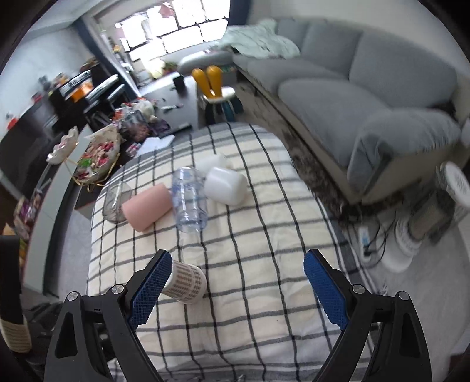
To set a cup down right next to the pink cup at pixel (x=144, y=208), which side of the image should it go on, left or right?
left
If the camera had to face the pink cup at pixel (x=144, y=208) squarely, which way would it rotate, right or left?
left
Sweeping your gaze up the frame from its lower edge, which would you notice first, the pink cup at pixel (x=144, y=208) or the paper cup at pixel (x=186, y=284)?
the paper cup
